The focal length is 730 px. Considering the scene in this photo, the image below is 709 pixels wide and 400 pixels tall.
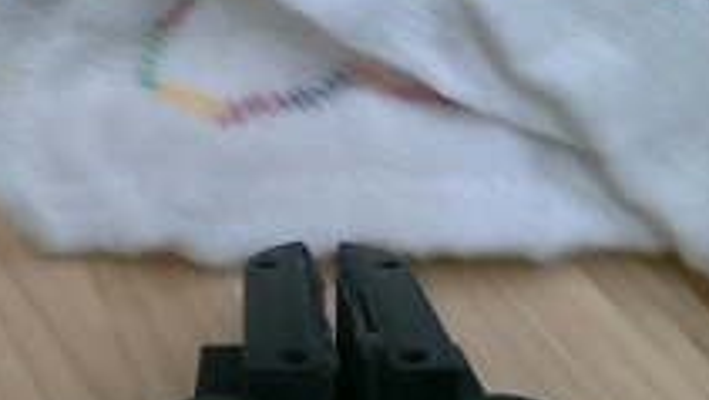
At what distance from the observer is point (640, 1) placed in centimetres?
13.2

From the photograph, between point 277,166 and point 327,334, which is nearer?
point 327,334

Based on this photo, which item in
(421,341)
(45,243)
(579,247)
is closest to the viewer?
(421,341)

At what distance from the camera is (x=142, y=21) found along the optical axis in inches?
4.85

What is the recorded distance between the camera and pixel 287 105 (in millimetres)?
126

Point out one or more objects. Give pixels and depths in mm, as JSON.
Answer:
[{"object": "cloth", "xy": [223, 136], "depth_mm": 122}]

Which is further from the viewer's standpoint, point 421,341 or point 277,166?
point 277,166

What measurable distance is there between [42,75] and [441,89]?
6.7 cm

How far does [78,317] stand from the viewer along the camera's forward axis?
0.106 metres

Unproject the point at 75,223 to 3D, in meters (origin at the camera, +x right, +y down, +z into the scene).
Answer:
(-0.044, 0.004, 0.111)

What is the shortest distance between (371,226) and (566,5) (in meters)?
0.049

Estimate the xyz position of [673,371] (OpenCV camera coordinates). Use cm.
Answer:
(5.2, 2.9, 12.6)

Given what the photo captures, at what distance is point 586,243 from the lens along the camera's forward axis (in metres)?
0.129

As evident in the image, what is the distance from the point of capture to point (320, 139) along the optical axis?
0.125m

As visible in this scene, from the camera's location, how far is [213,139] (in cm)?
12.1

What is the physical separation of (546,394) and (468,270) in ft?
0.077

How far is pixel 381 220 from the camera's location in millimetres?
122

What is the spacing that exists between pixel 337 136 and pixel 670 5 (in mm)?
60
